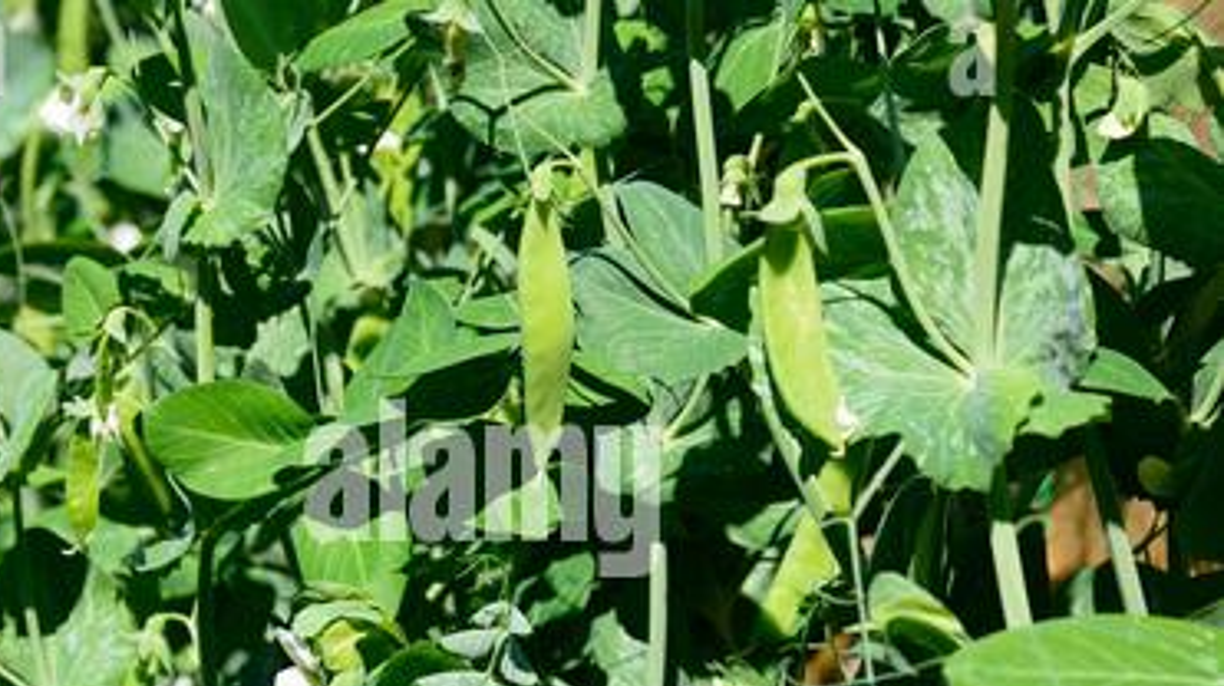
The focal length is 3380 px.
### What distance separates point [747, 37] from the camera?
about 87.7 cm

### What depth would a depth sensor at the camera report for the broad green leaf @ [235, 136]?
about 89.5 cm

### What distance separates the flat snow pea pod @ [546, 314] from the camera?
about 81.3 cm

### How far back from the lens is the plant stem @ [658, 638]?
about 86.1 cm

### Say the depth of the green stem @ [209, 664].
about 92.9 cm

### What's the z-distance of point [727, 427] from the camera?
about 88.3 cm

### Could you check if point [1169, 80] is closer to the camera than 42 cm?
no

